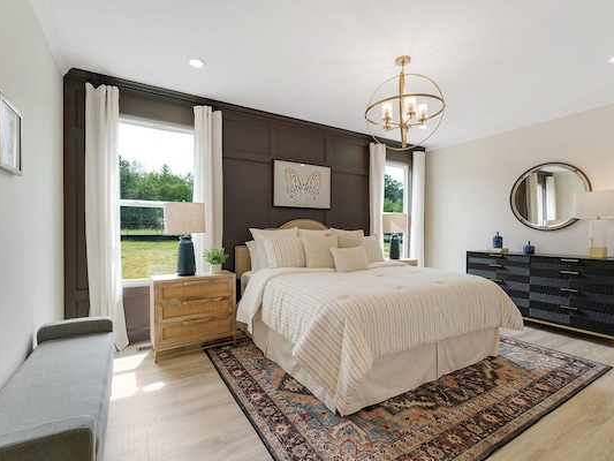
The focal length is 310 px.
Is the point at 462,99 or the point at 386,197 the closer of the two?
the point at 462,99

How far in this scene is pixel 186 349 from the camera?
3.07 metres

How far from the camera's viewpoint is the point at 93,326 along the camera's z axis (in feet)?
6.75

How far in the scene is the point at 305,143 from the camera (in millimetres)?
4368

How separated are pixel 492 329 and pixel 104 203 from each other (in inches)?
151

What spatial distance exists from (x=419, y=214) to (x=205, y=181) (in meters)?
3.67

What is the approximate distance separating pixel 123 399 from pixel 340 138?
4.01 meters

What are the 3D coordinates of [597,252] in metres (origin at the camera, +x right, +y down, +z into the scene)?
(3.22, 0.25, 3.40)

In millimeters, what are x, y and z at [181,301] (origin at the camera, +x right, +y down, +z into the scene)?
(-1181, 667, 2921)

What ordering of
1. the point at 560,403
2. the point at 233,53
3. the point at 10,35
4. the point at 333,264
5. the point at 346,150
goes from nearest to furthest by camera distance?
1. the point at 10,35
2. the point at 560,403
3. the point at 233,53
4. the point at 333,264
5. the point at 346,150

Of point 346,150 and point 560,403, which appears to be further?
point 346,150

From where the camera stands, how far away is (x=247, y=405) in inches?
83.5

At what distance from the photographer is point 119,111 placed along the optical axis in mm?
3169

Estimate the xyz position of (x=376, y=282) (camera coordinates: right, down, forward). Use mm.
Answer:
(576, 437, 2569)

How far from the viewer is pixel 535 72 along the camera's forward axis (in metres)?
2.88

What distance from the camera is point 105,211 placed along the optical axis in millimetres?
2993

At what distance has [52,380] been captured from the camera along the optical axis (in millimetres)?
1407

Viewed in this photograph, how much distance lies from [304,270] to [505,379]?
193 centimetres

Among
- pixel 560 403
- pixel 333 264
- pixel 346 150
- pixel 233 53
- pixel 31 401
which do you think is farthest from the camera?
pixel 346 150

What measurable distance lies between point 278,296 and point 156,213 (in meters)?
1.82

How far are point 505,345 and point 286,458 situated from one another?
2.66 metres

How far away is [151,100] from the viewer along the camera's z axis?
3.34m
